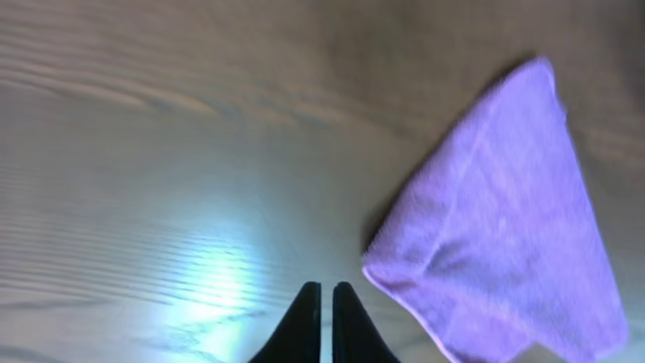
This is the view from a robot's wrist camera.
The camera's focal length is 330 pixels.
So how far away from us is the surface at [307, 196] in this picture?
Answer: about 306 mm
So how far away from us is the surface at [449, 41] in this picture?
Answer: about 305 mm
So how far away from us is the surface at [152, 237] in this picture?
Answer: about 297 mm
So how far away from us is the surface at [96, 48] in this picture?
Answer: about 278 mm
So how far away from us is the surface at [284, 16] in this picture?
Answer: about 290 mm
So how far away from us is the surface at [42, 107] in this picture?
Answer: about 279 mm
